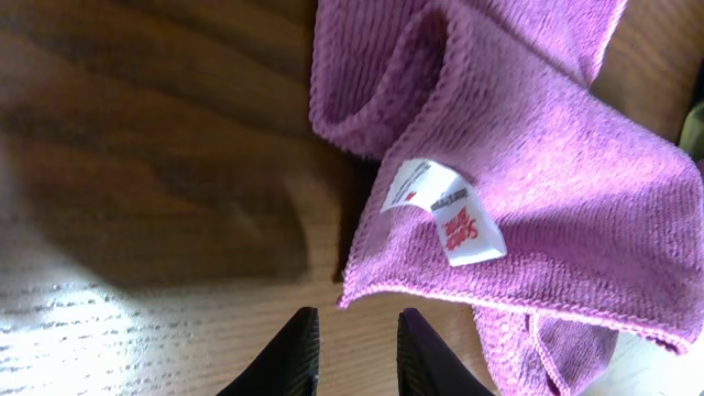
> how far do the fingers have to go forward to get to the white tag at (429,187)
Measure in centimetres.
1.6
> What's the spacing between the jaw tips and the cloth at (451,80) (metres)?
0.065
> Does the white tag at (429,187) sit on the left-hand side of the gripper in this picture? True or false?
false
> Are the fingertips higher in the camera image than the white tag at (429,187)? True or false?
false
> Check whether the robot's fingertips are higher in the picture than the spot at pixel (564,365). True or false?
true
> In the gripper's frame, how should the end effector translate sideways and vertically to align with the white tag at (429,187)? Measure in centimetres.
right 2.1; up 3.3
